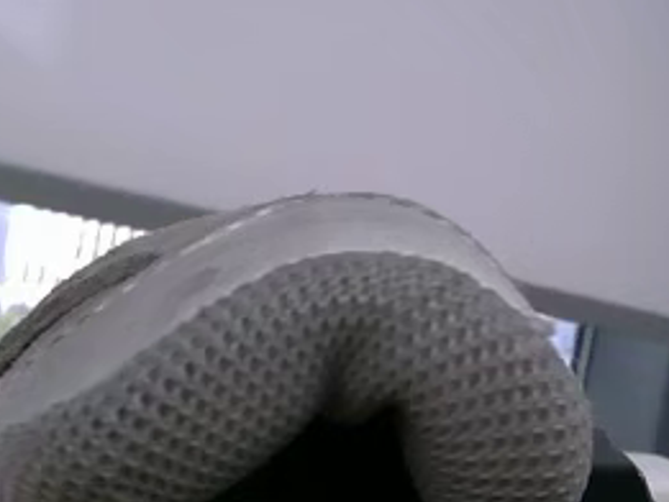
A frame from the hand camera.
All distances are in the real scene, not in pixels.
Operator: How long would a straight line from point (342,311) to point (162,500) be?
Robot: 1.7 centimetres.
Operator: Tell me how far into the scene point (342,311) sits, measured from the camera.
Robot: 6.1 centimetres.
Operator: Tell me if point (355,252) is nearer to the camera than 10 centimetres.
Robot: Yes.
